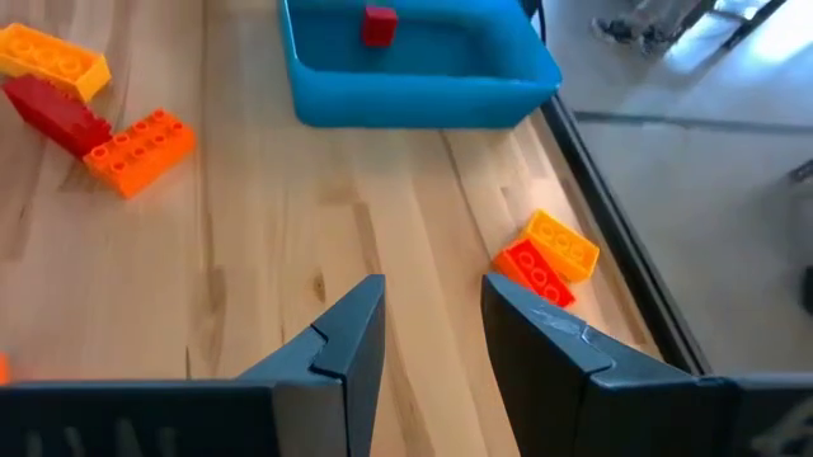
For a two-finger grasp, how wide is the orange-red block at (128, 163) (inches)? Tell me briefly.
Just about 1.5 in.
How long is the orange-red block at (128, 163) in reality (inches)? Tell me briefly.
Around 2.5 in long.
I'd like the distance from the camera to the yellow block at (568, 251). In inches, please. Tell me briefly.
Approximately 13.8 in.
